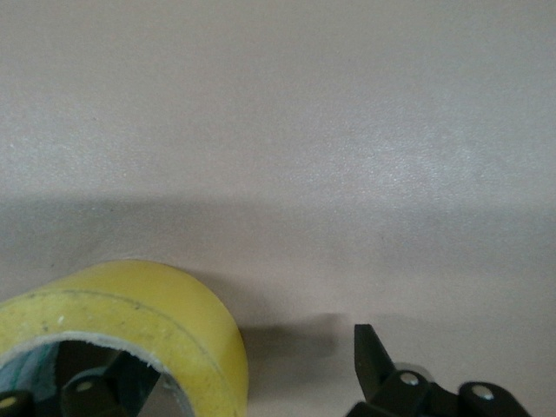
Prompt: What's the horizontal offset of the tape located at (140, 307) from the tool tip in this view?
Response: Left 0.034 m.

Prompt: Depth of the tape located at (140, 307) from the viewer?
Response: 0.106 m.

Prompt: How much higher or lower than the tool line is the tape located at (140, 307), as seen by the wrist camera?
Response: Up 0.035 m.

